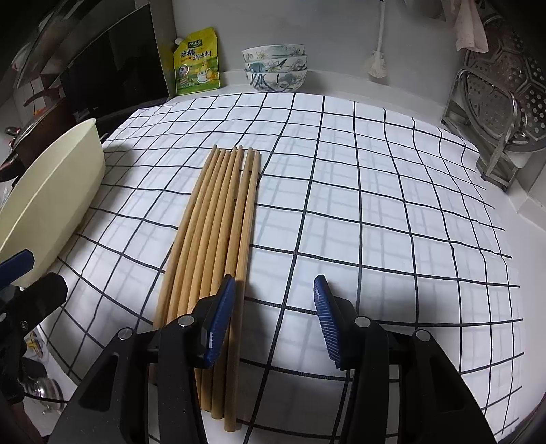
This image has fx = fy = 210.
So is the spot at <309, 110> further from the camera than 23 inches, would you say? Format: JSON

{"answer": false}

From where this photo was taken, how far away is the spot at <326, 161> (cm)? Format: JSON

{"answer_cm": 20.7}

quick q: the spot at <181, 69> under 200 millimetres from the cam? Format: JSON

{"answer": false}

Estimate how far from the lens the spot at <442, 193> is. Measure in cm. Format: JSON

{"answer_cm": 17.8}

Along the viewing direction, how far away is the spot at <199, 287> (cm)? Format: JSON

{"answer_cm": 13.0}

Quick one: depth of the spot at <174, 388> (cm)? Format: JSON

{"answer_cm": 4.3}

